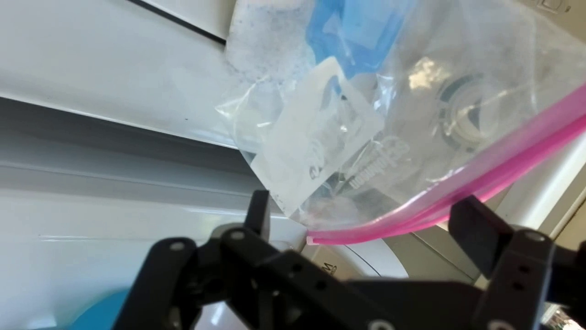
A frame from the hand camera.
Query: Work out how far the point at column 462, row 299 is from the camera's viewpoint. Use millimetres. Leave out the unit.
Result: 88
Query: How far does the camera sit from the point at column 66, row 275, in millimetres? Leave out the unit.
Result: 283
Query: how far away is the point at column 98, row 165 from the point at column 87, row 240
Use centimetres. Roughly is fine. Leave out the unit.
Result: 7
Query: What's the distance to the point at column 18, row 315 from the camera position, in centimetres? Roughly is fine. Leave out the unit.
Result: 28
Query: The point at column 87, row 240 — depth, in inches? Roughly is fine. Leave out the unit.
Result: 11
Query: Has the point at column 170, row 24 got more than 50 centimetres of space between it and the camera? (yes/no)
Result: no
